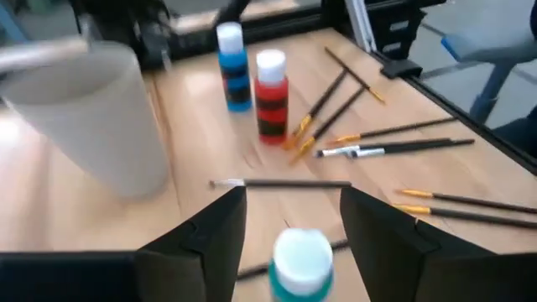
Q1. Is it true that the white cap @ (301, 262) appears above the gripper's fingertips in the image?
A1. no

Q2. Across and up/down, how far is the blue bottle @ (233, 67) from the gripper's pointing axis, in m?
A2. left 0.052; up 0.042

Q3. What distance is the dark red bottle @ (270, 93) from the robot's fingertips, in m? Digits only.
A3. 0.167

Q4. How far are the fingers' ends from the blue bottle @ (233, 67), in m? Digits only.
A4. 0.232

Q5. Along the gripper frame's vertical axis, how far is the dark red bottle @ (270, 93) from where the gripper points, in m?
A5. up 0.021

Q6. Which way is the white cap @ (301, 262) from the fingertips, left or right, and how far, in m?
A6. right 0.003

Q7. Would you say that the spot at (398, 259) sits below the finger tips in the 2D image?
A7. yes

